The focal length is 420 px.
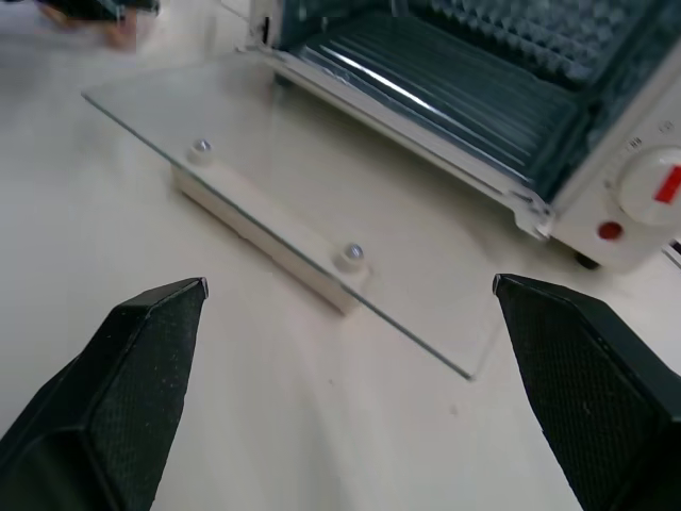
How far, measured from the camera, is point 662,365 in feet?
0.203

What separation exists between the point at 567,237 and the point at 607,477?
236 millimetres

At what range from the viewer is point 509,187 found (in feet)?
0.908

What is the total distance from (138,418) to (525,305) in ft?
0.252

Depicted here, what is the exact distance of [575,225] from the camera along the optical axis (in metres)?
0.262

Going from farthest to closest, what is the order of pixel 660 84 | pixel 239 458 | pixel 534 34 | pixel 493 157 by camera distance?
pixel 534 34 → pixel 493 157 → pixel 660 84 → pixel 239 458

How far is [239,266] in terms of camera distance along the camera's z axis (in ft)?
0.710

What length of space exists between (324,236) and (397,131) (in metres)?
0.108

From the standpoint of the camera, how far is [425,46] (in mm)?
384

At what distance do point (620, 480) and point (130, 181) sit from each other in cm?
24.9

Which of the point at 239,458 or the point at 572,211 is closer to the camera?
the point at 239,458

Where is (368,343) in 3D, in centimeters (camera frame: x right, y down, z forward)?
(1.6, 4.3, 20.1)

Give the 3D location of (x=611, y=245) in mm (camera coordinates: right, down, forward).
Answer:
(171, -5, 258)

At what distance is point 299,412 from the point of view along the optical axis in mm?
172

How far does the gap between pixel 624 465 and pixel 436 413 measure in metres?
0.125

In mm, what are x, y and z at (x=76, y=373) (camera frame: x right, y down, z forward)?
(-38, 17, 61)

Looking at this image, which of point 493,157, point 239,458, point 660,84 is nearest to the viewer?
point 239,458

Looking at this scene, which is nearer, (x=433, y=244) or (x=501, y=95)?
(x=433, y=244)

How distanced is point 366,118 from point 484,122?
90 mm

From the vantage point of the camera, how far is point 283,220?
225mm

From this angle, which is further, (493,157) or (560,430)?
(493,157)

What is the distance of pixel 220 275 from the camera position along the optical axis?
0.210m

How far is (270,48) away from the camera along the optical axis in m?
0.327
